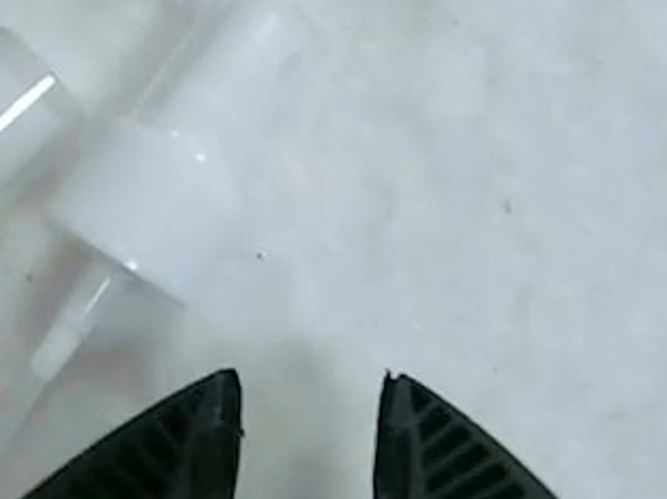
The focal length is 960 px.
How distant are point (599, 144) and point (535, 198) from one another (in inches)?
0.51

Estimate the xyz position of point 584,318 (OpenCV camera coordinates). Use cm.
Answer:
(3.8, 1.0, 14.6)

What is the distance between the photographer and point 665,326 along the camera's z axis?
147mm

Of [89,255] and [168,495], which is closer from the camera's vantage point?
[168,495]

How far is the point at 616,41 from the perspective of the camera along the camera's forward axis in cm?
15.3

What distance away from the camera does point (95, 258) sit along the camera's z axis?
13.3 centimetres

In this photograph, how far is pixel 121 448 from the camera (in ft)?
0.380

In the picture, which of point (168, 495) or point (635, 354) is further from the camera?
point (635, 354)

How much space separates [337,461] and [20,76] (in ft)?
0.233

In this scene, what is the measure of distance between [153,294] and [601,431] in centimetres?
7.0

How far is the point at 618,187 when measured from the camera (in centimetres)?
14.9

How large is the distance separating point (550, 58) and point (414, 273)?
3.9cm

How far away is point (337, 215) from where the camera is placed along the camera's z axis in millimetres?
147

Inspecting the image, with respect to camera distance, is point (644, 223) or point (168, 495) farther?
point (644, 223)

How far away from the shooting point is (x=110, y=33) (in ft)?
0.491

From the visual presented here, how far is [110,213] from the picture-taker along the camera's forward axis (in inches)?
4.83

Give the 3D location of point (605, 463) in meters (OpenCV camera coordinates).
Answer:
(0.040, 0.032, 0.143)

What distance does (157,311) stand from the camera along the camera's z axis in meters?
0.144

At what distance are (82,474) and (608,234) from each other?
0.280 feet

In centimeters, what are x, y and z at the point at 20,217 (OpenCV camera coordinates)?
(-4.7, -0.5, 14.5)
